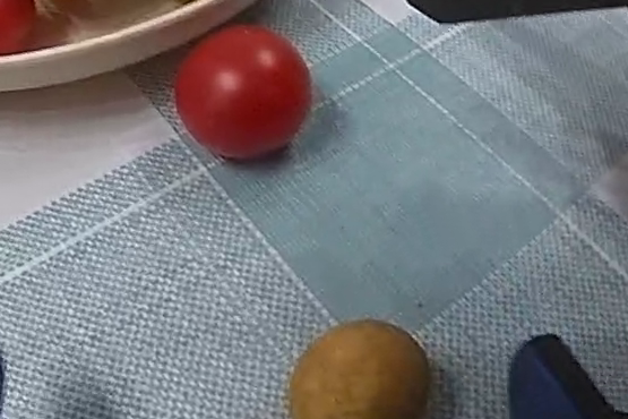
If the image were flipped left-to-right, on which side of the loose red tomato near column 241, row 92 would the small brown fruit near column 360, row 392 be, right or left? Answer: Left.
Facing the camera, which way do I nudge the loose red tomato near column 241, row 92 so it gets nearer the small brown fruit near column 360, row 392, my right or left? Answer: Left.
